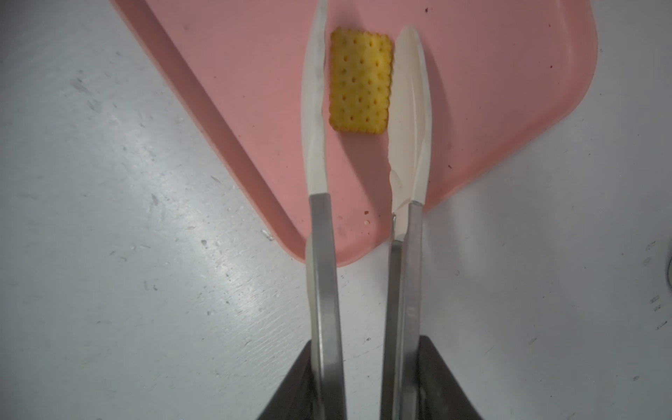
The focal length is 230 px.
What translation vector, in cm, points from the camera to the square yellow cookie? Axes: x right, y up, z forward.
(0.7, 7.5, 12.6)

